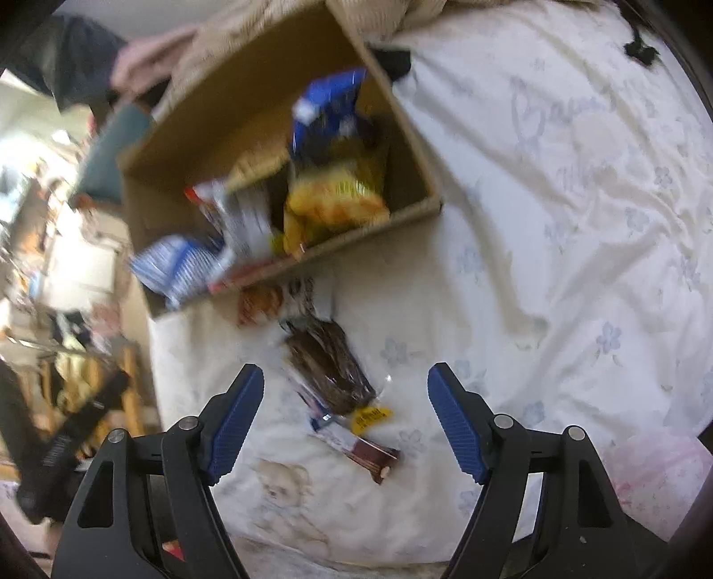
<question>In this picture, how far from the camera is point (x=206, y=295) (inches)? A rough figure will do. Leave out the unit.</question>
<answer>8</answer>
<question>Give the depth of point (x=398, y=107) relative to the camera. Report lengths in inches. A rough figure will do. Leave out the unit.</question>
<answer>5</answer>
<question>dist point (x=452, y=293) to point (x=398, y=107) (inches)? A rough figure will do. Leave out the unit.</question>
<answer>5</answer>
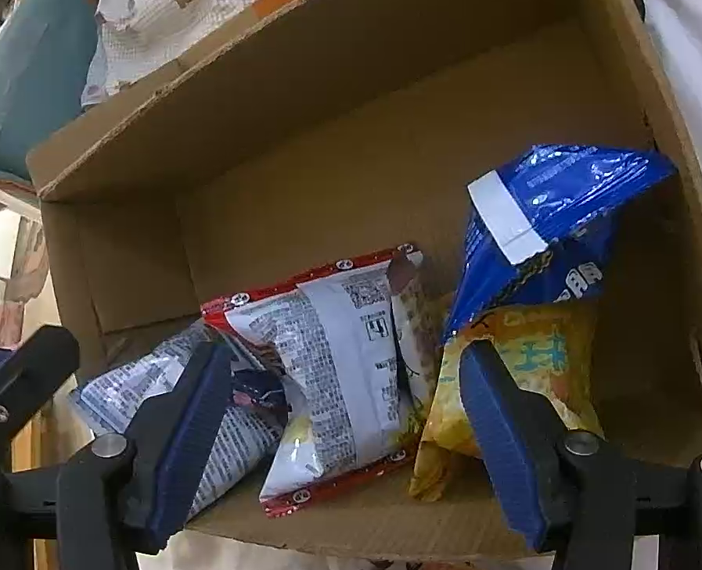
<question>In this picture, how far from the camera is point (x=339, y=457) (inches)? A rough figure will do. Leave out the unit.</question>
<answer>7</answer>
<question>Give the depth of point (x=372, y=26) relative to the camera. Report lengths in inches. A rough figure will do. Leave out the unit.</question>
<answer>6</answer>
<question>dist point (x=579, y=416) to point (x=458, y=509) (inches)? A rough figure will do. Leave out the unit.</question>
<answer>2</answer>
